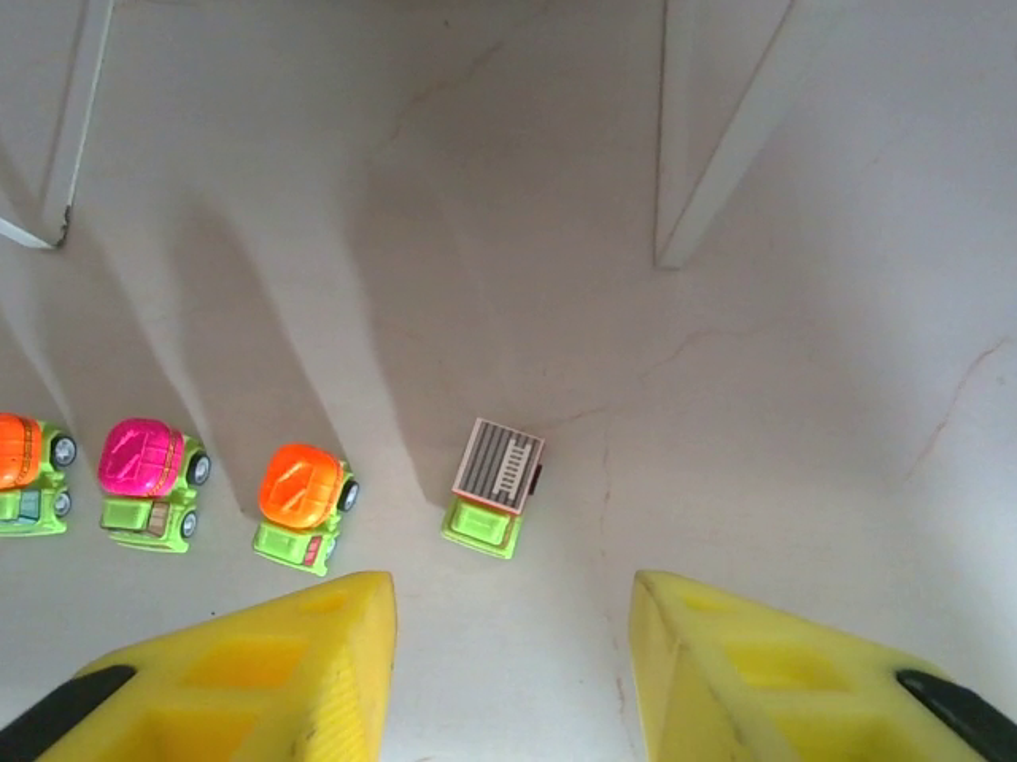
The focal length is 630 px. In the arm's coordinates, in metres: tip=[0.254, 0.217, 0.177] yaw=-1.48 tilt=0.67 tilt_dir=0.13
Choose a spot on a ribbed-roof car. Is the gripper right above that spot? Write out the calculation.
Ribbed-roof car: pixel (496, 480)
Where the gripper would land: (526, 546)
Gap right in the image: about -0.011 m
Gap up in the image: about 0.025 m
Image right, in the arm's axes = (cos(yaw), sin(yaw)) = (cos(-1.48), sin(-1.48)) = (0.091, -0.996)
Image up, in the arm's axes = (-sin(yaw), cos(yaw)) = (0.996, 0.091)
Move = gap right * image right + gap up * image up = -0.011 * (0.091, -0.996) + 0.025 * (0.996, 0.091) = (0.024, 0.013) m
Goal = tip + move = (0.254, 0.217) + (0.024, 0.013) = (0.278, 0.230) m
Distance to move = sqrt(0.024^2 + 0.013^2) = 0.027 m
Lined up (within 0.02 m)? 0.027 >= 0.02, so no
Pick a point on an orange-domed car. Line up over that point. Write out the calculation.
Orange-domed car: pixel (23, 472)
Where the gripper would land: (526, 546)
Gap right in the image: about -0.195 m
Gap up in the image: about 0.028 m
Image right, in the arm's axes = (cos(yaw), sin(yaw)) = (cos(-1.48), sin(-1.48)) = (0.091, -0.996)
Image up, in the arm's axes = (-sin(yaw), cos(yaw)) = (0.996, 0.091)
Move = gap right * image right + gap up * image up = -0.195 * (0.091, -0.996) + 0.028 * (0.996, 0.091) = (0.010, 0.197) m
Goal = tip + move = (0.254, 0.217) + (0.010, 0.197) = (0.264, 0.414) m
Distance to move = sqrt(0.010^2 + 0.197^2) = 0.197 m
Lined up already (within 0.02 m)? 0.197 >= 0.02, so no
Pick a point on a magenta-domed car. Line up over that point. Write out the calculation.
Magenta-domed car: pixel (150, 477)
Where the gripper would land: (526, 546)
Gap right in the image: about -0.140 m
Gap up in the image: about 0.026 m
Image right, in the arm's axes = (cos(yaw), sin(yaw)) = (cos(-1.48), sin(-1.48)) = (0.091, -0.996)
Image up, in the arm's axes = (-sin(yaw), cos(yaw)) = (0.996, 0.091)
Move = gap right * image right + gap up * image up = -0.140 * (0.091, -0.996) + 0.026 * (0.996, 0.091) = (0.013, 0.142) m
Goal = tip + move = (0.254, 0.217) + (0.013, 0.142) = (0.267, 0.359) m
Distance to move = sqrt(0.013^2 + 0.142^2) = 0.143 m
Lined up already (within 0.02 m)? 0.143 >= 0.02, so no
